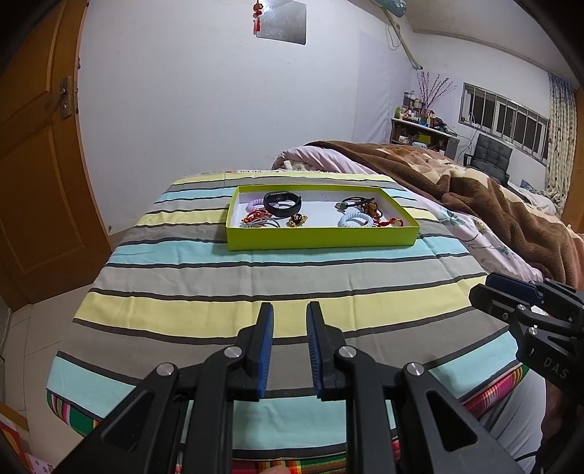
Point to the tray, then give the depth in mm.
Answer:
(321, 239), 287 mm

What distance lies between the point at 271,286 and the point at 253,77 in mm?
1423

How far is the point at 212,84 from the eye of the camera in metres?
0.988

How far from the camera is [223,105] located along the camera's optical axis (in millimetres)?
1108

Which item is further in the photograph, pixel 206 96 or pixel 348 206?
pixel 206 96

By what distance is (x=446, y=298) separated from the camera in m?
0.225

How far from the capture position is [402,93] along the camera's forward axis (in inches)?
73.78

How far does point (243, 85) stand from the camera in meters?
1.091

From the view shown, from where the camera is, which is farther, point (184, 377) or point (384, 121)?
point (384, 121)

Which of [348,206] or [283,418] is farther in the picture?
[348,206]

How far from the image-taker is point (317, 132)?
1590mm

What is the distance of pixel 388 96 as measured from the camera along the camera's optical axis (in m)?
1.797

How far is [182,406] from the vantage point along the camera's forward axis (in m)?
0.056

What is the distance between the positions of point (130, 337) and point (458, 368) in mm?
322

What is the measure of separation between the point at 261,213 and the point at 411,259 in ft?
0.778

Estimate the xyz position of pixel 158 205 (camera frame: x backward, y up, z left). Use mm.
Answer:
(-394, 91, 262)

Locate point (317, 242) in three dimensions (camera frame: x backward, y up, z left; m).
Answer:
(-0.289, 0.010, -0.038)

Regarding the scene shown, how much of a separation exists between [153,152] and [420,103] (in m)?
2.761
